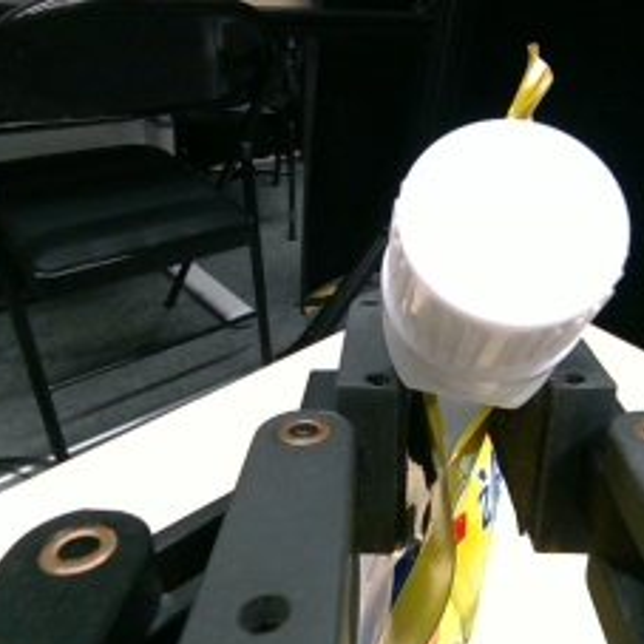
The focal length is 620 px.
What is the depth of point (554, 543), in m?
0.088
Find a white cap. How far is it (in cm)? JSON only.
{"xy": [509, 236], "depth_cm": 6.6}
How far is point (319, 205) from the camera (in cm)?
131.8
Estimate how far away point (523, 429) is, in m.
0.091
